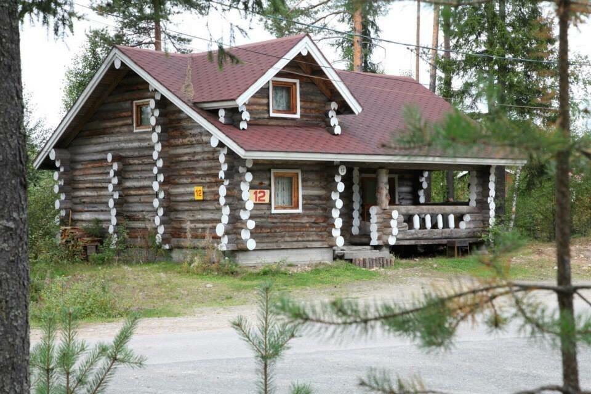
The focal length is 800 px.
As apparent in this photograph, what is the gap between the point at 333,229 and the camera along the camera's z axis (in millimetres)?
22000

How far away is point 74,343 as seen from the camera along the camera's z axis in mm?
5098

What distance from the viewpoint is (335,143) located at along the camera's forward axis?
2145 centimetres

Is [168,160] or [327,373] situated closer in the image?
[327,373]

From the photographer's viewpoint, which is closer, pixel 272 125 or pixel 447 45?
pixel 272 125

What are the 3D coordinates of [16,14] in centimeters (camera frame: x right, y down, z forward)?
(-181, -118, 519)

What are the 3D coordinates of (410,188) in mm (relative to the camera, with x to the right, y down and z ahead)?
(3989, -308, 27641)

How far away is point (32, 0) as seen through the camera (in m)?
7.76

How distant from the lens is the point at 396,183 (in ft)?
88.9

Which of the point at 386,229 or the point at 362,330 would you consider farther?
the point at 386,229

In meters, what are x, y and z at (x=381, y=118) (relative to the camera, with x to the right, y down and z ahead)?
(2.73, -2.50, 25.44)

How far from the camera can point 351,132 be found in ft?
76.1

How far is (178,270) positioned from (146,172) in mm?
4185

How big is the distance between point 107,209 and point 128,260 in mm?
2327

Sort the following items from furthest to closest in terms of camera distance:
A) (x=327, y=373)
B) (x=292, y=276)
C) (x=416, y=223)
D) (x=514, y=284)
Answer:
(x=416, y=223), (x=292, y=276), (x=327, y=373), (x=514, y=284)

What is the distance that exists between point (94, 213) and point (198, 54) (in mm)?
5948

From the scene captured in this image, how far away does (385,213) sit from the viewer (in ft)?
74.9

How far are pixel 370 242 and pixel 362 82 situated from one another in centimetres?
773

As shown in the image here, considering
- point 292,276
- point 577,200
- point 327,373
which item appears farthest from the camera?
point 577,200

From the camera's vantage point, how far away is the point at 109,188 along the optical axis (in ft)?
77.8

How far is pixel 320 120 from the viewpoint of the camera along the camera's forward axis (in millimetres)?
22719

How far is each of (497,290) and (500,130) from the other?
2.12 feet

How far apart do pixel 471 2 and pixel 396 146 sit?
2.42 feet
